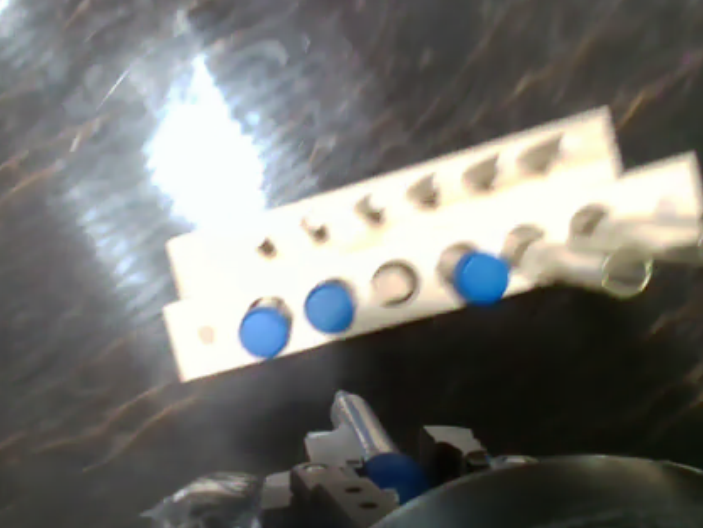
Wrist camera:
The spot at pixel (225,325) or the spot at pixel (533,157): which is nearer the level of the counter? The spot at pixel (533,157).
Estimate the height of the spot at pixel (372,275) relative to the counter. 82 millimeters.
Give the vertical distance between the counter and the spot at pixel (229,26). 0 millimeters.
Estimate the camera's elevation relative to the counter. 417 millimeters.
